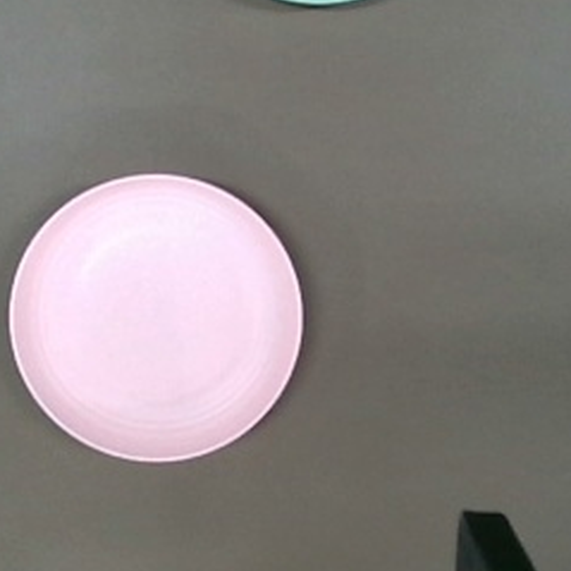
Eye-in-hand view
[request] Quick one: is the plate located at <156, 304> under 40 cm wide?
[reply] Yes
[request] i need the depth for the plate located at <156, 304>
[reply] Along the camera's viewing axis, the plate located at <156, 304> is 65.3 cm out.
